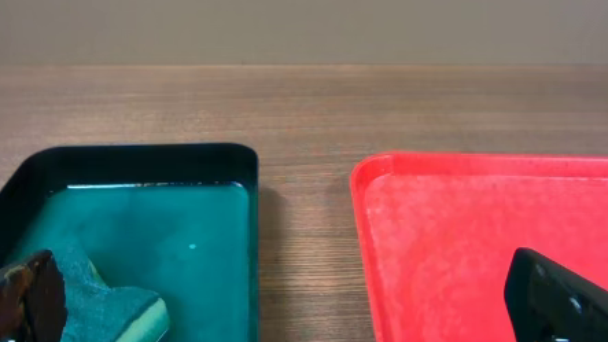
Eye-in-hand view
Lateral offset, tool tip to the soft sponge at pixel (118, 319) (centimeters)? The arm's lateral step to align the jaws with the soft sponge at pixel (118, 319) is 8.9 cm to the left.
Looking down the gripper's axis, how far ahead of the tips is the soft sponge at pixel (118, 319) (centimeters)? The gripper's remaining advance to be level with the soft sponge at pixel (118, 319) is 9.2 cm.
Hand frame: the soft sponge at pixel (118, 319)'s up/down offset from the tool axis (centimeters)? The up/down move of the end effector in its own frame that lines it up with the soft sponge at pixel (118, 319) is 12.7 cm down.
